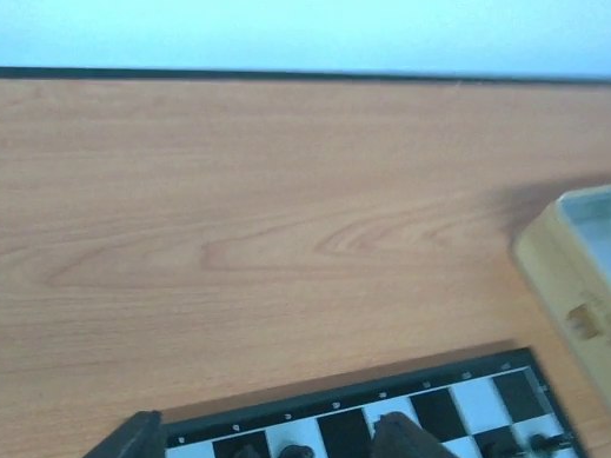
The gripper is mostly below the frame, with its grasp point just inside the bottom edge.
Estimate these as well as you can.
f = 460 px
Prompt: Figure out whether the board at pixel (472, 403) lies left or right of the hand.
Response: right

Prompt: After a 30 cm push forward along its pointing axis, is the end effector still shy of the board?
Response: No

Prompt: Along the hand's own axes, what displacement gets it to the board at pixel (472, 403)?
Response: Right 13.2 cm; down 12.9 cm; forward 16.5 cm

